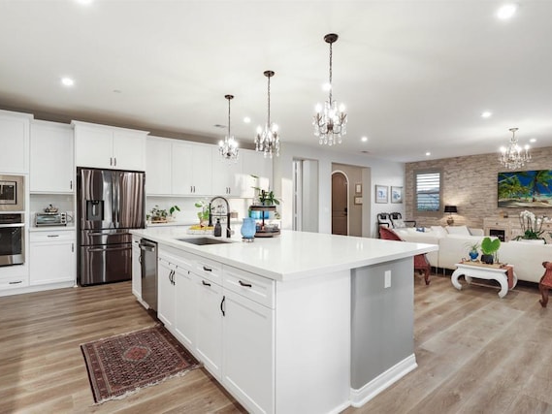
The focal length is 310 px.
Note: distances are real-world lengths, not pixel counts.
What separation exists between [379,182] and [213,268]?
867 centimetres

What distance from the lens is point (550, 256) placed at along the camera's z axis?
4.40 meters

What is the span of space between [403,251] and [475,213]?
28.2 ft

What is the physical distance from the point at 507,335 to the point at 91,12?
456cm

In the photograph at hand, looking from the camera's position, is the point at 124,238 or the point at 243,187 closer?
the point at 124,238

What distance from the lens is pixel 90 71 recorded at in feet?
10.9

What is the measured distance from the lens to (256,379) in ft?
5.58

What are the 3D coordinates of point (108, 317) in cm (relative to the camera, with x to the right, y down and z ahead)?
(-185, 122, 339)

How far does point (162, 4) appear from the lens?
2.24 meters

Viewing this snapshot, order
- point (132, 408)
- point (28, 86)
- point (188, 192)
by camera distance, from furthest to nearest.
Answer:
point (188, 192), point (28, 86), point (132, 408)

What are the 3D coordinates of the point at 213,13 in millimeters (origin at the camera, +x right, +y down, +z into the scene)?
(-470, -1466, 2342)

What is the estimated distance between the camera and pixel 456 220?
376 inches

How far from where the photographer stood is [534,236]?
556 cm

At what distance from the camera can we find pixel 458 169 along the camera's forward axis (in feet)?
31.3

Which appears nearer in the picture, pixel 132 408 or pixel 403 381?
pixel 132 408

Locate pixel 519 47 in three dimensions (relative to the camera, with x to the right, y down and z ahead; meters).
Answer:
(2.22, -1.45, 2.87)

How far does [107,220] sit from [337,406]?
4275mm

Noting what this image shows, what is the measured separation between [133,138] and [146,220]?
1.50m

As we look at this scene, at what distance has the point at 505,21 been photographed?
8.10ft

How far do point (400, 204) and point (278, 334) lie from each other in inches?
396

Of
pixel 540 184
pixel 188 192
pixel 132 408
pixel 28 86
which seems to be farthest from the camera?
pixel 540 184

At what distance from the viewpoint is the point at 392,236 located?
17.8 feet

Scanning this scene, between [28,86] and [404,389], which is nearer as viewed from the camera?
[404,389]
